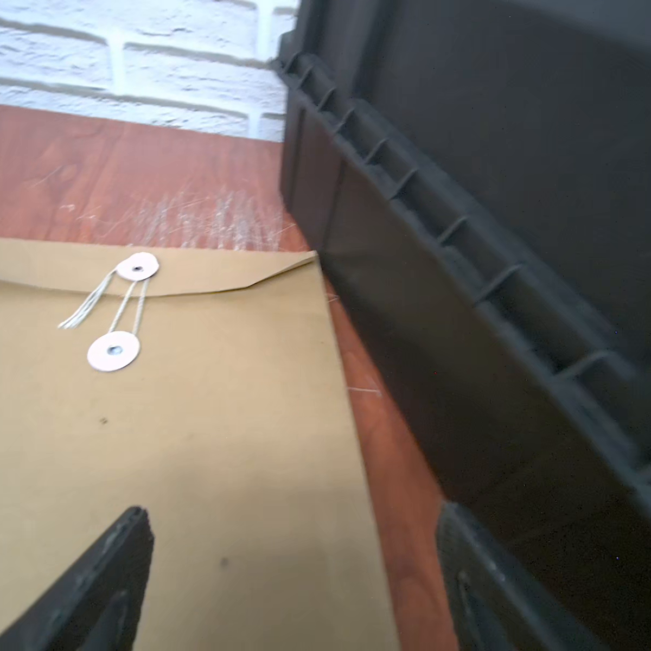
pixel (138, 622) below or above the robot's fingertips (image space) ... Below
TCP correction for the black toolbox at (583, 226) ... Right 0.078 m, up 0.064 m
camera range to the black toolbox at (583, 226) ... 0.100 m
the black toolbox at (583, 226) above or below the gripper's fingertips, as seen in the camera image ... Above
